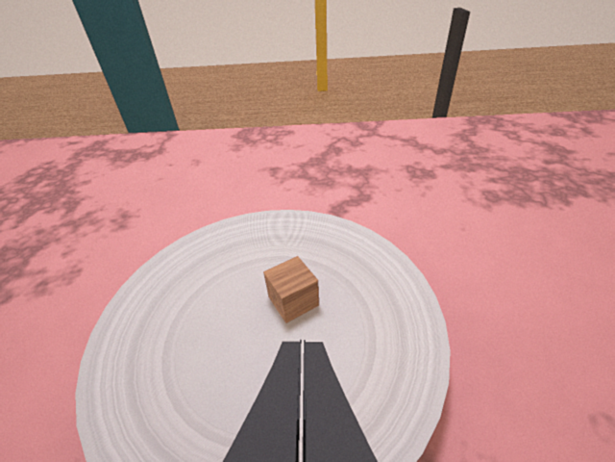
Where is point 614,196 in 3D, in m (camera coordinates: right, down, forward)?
(0.303, -0.034, 0.327)

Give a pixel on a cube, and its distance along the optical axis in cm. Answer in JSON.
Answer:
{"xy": [292, 288], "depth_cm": 21.9}

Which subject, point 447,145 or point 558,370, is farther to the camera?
point 447,145

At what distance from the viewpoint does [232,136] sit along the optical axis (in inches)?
18.89

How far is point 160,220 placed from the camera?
13.21 inches

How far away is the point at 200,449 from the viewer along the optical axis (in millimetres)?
172

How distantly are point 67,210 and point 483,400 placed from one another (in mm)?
415

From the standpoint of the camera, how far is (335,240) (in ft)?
0.91

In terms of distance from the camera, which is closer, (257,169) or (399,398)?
(399,398)

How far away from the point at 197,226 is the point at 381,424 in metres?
0.24

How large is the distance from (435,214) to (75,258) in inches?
13.28

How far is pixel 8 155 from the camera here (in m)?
0.47

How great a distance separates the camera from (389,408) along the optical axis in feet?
0.58

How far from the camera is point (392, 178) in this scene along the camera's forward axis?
37.3cm

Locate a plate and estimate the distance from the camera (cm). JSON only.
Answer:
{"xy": [228, 334], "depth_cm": 22.8}

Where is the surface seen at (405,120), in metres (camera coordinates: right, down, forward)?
(0.145, -0.162, 0.489)

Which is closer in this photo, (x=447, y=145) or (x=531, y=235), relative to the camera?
(x=531, y=235)

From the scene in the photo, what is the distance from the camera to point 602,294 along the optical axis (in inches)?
9.51

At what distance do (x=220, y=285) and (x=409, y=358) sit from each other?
0.15 metres
